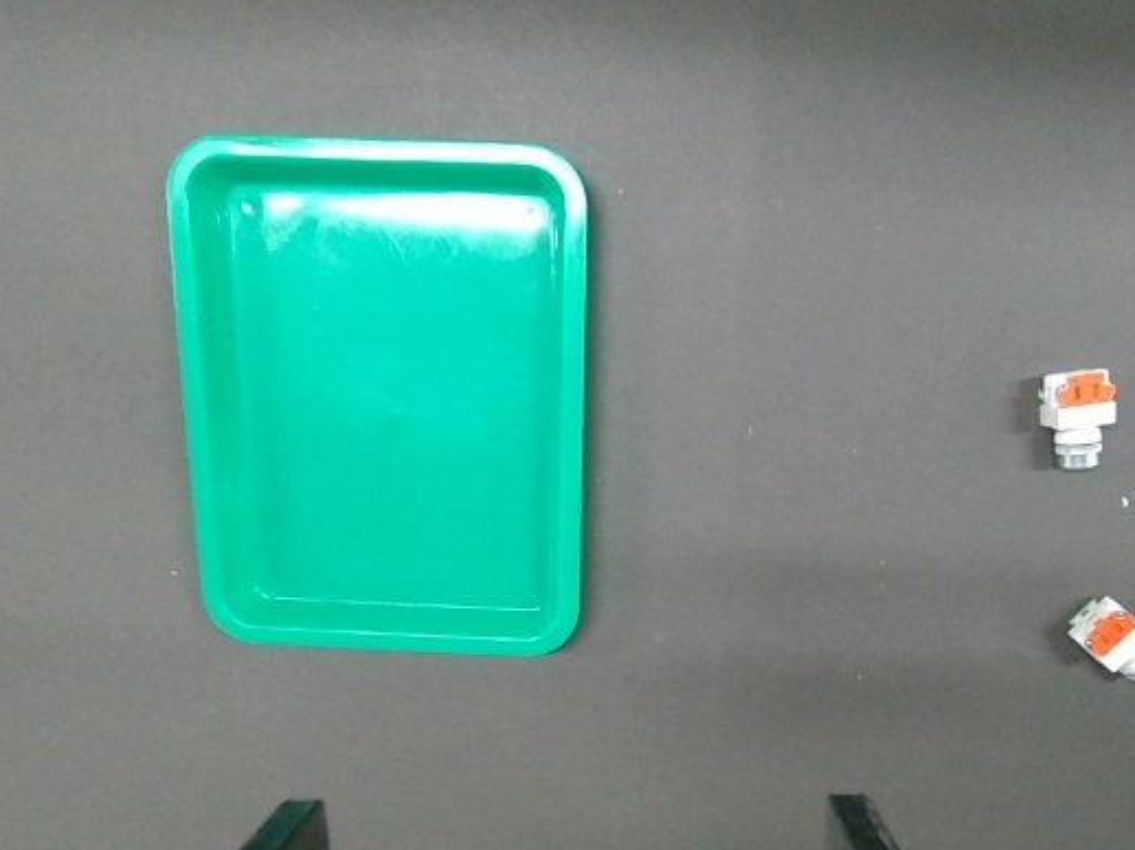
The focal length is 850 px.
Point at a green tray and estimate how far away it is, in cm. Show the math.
Position in the image: (380, 293)
Edges: (371, 647), (379, 142)
Apparent span = √((379 - 371)² + (647 - 142)²) = 505 px
Physical span ≈ 32.9 cm
Distance = focal length × physical span / apparent span = 850 × 32.9 / 505 = 55.4 cm
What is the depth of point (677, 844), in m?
0.654
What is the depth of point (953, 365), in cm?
56.4
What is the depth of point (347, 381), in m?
0.578
